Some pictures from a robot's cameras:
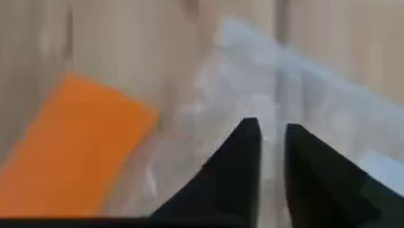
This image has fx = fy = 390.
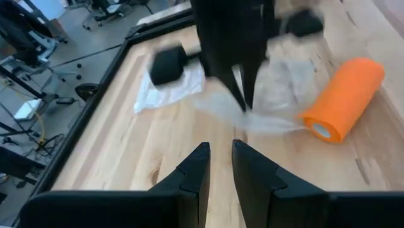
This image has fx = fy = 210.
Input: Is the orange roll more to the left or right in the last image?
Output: right
